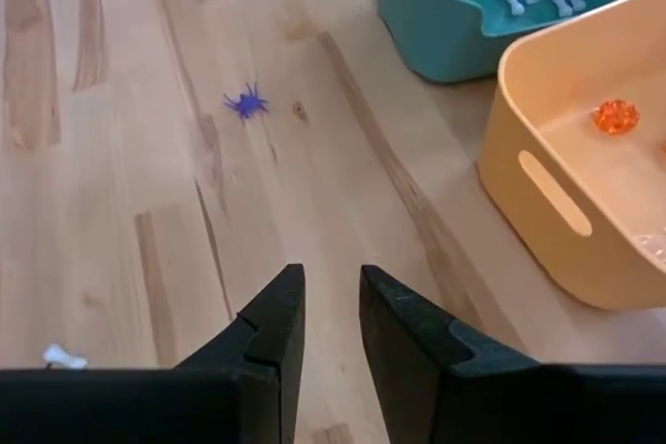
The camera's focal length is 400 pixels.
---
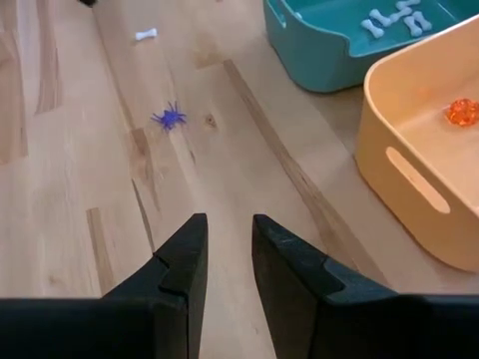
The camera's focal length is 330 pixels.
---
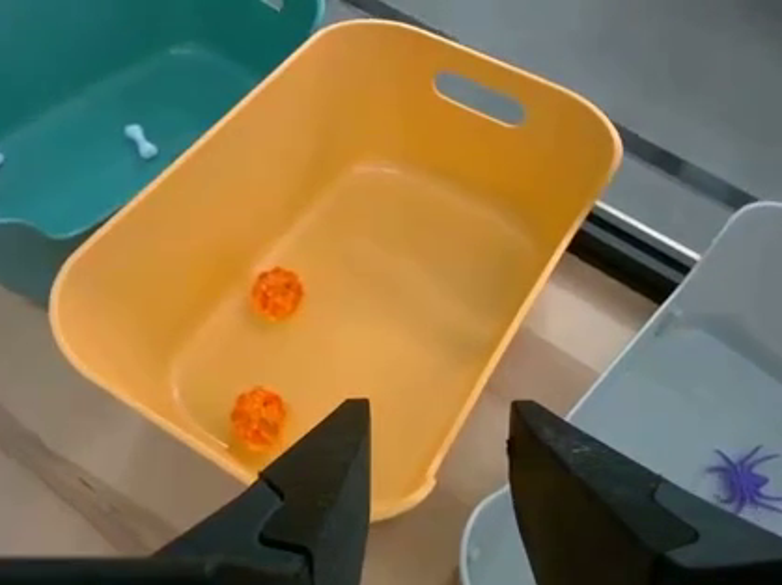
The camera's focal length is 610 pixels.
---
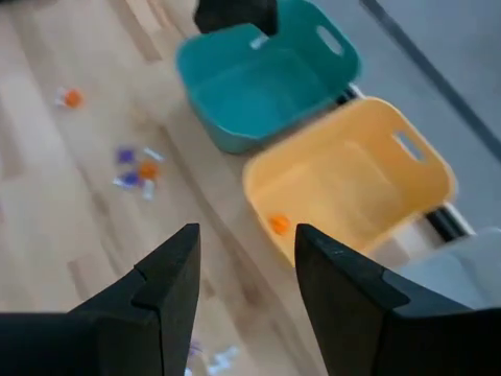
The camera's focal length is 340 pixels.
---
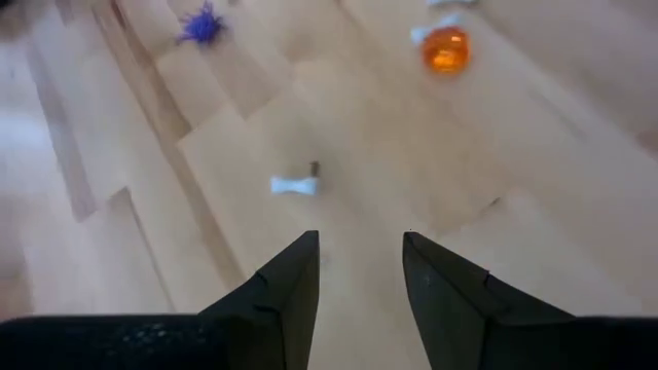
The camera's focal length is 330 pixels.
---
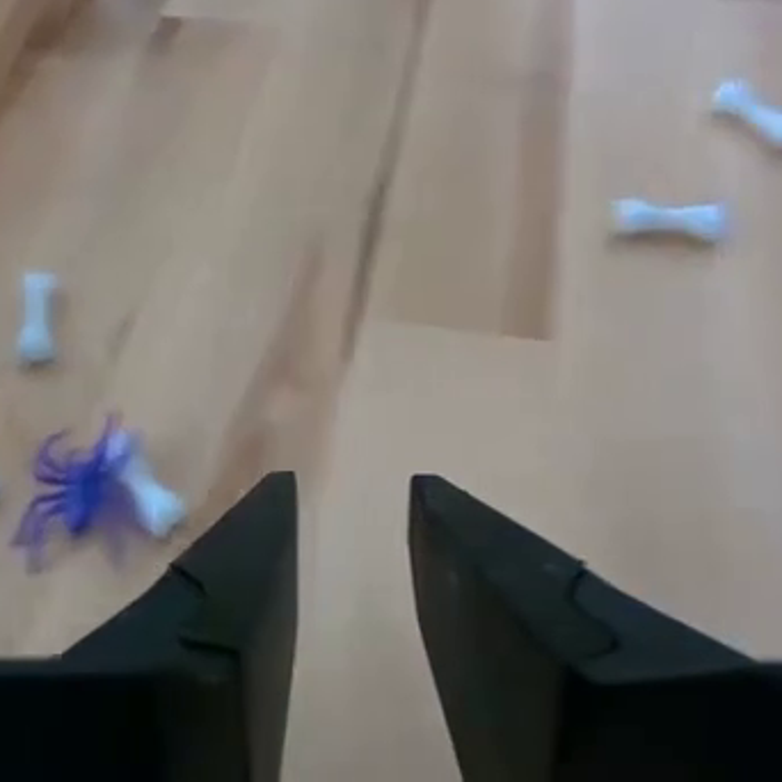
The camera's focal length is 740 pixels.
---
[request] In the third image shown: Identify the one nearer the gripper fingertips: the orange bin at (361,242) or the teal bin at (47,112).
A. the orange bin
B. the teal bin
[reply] A
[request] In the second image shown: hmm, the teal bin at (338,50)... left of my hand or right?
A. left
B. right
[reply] B
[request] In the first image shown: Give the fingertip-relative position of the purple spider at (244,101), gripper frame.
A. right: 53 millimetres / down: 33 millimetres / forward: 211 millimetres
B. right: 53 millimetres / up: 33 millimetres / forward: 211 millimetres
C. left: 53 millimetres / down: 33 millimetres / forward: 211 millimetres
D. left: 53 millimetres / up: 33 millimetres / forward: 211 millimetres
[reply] D
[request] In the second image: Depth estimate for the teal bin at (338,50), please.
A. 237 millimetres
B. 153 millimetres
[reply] A
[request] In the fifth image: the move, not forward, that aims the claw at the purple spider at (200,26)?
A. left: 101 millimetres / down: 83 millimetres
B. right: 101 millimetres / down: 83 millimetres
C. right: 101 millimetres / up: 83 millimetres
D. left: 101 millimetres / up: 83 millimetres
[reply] D
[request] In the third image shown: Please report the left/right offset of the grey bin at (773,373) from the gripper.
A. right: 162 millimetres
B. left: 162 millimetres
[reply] A
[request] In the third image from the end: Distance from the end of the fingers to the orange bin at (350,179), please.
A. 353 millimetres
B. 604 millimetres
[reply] A
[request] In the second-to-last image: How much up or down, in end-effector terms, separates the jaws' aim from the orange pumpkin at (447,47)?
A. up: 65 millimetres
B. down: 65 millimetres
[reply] A
